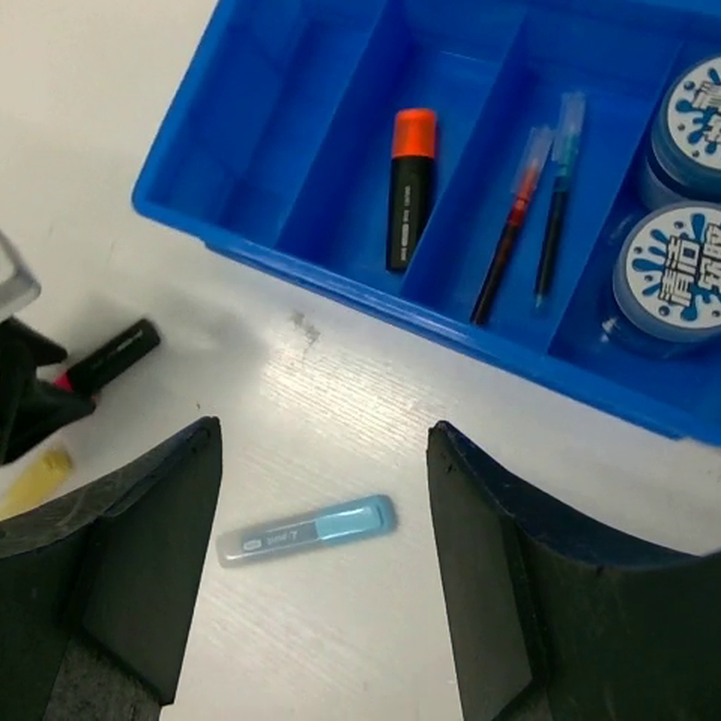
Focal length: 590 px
Question: how far forward along the gripper's pointing direction is the blue pen at (359, 518) relative to the finger tips
Measure in cm. Return JSON.
Answer: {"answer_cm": 7.3}

Question: Along the approach axis, how far is the pale yellow marker ahead of the jaws, in cm? Return JSON.
Answer: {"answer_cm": 13.3}

Question: Forward distance along the approach axis, fingertips to the orange highlighter at (413, 143), in cm? Return JSON.
Answer: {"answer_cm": 26.1}

